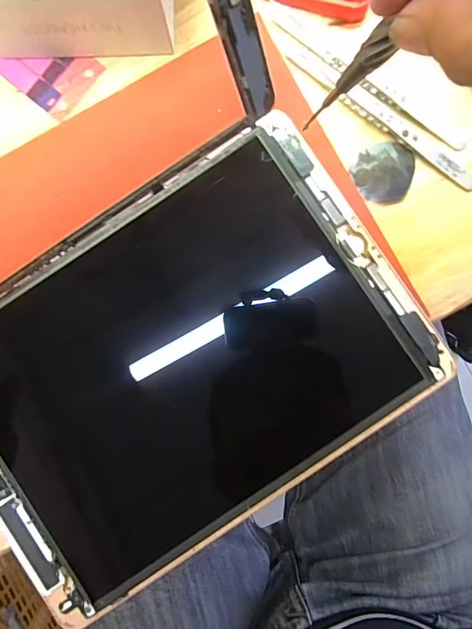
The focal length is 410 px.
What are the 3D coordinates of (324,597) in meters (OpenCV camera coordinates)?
(0.078, 0.249, 0.357)

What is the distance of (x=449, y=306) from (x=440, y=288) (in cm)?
1.1

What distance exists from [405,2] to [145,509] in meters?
1.212

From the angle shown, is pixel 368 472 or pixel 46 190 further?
pixel 368 472

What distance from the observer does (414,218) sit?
0.754 ft

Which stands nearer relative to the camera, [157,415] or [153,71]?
[153,71]

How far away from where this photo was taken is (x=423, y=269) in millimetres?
228

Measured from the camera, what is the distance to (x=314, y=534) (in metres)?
0.418

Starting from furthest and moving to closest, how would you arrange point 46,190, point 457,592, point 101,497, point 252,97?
point 101,497 → point 457,592 → point 46,190 → point 252,97

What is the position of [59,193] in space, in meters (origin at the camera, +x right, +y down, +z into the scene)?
(-0.098, -0.067, 0.226)

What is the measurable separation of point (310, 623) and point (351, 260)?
1.011 feet

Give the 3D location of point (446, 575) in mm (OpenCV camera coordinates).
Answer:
(188, 233, 363)

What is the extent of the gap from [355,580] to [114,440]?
2.741 feet

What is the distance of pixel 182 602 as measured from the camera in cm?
33.5

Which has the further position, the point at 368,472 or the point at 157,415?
the point at 157,415

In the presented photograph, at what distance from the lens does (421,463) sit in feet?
1.254

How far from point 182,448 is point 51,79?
1.084m

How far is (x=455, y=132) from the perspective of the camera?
230 mm

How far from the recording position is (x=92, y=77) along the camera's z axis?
23.3 centimetres

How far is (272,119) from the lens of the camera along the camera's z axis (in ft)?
0.714

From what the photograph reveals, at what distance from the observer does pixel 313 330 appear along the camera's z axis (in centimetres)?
44.9

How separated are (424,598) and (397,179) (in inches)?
14.25

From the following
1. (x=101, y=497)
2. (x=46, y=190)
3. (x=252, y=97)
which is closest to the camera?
(x=252, y=97)
